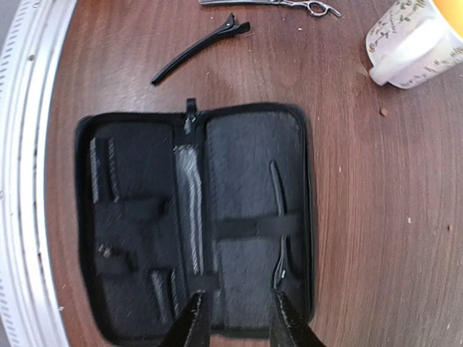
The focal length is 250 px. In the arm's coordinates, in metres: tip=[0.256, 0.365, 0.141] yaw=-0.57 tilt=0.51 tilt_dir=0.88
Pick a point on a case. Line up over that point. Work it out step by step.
Case: at (182, 220)
Where the gripper would land: (229, 246)
Gap right in the image ≈ -0.041 m
Gap up in the image ≈ 0.023 m
Image right, in the arm's axes = (cos(yaw), sin(yaw)) = (cos(-0.57), sin(-0.57)) = (0.842, -0.540)
Image up, in the arm's axes = (-sin(yaw), cos(yaw)) = (0.540, 0.842)
Move = gap right * image right + gap up * image up = -0.041 * (0.842, -0.540) + 0.023 * (0.540, 0.842) = (-0.022, 0.042) m
Goal = tip + move = (0.256, 0.365) + (-0.022, 0.042) = (0.234, 0.407) m
Distance to move = sqrt((-0.022)^2 + 0.042^2) = 0.047 m
Lined up already (within 0.02 m)? 0.047 >= 0.02, so no
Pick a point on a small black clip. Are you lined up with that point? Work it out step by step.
Small black clip: at (232, 28)
Where the gripper would land: (229, 246)
Gap right in the image ≈ 0.006 m
Gap up in the image ≈ 0.215 m
Image right, in the arm's axes = (cos(yaw), sin(yaw)) = (cos(-0.57), sin(-0.57)) = (0.842, -0.540)
Image up, in the arm's axes = (-sin(yaw), cos(yaw)) = (0.540, 0.842)
Move = gap right * image right + gap up * image up = 0.006 * (0.842, -0.540) + 0.215 * (0.540, 0.842) = (0.121, 0.178) m
Goal = tip + move = (0.256, 0.365) + (0.121, 0.178) = (0.377, 0.543) m
Distance to move = sqrt(0.121^2 + 0.178^2) = 0.215 m
Lined up (within 0.02 m)? 0.215 >= 0.02, so no
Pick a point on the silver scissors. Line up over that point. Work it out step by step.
Silver scissors: at (322, 14)
Where the gripper would land: (229, 246)
Gap right in the image ≈ 0.112 m
Gap up in the image ≈ 0.250 m
Image right, in the arm's axes = (cos(yaw), sin(yaw)) = (cos(-0.57), sin(-0.57)) = (0.842, -0.540)
Image up, in the arm's axes = (-sin(yaw), cos(yaw)) = (0.540, 0.842)
Move = gap right * image right + gap up * image up = 0.112 * (0.842, -0.540) + 0.250 * (0.540, 0.842) = (0.229, 0.150) m
Goal = tip + move = (0.256, 0.365) + (0.229, 0.150) = (0.485, 0.515) m
Distance to move = sqrt(0.229^2 + 0.150^2) = 0.274 m
Lined up already (within 0.02 m)? 0.274 >= 0.02, so no
